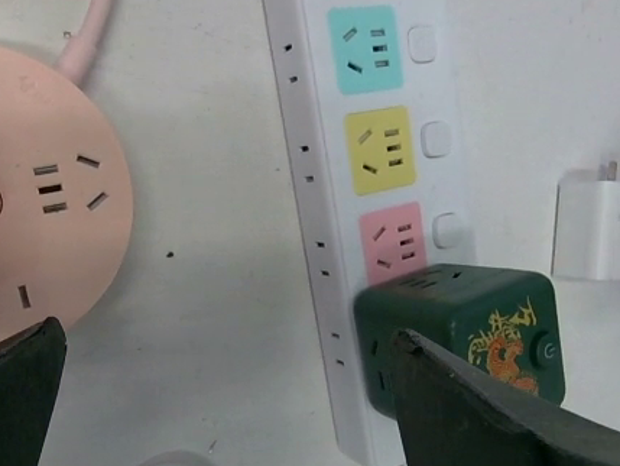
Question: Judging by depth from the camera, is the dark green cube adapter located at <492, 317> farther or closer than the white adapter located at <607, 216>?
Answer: closer

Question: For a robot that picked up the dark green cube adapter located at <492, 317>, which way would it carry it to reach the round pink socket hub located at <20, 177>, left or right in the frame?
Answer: left

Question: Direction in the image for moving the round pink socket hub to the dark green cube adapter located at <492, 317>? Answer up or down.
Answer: down

